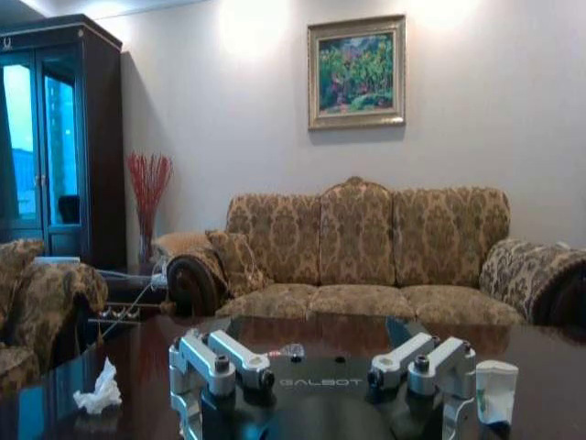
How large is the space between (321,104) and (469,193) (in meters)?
1.218

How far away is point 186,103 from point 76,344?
1840 millimetres

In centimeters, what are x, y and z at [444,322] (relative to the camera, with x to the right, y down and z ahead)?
(72.2, 35.3, 144.2)

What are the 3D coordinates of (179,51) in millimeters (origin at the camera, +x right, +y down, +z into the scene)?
(-1056, -1183, 2707)

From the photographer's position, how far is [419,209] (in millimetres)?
2058

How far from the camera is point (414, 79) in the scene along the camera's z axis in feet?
7.651

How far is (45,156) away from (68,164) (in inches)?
7.61

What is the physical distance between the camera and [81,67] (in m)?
2.427

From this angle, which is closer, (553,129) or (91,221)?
(553,129)

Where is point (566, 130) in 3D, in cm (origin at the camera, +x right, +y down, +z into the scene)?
(195.3, -51.0, 214.0)

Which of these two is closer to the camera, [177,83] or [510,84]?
[510,84]

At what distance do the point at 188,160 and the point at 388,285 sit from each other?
1.898 metres

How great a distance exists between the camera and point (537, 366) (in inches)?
30.70

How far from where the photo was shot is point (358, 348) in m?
0.913

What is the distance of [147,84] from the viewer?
2.774 metres

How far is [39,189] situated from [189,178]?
122.5 cm

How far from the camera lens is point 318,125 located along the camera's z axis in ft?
8.122

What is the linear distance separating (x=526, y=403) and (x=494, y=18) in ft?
7.760

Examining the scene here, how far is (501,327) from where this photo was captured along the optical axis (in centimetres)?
106.2

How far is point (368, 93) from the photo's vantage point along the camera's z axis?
2401mm
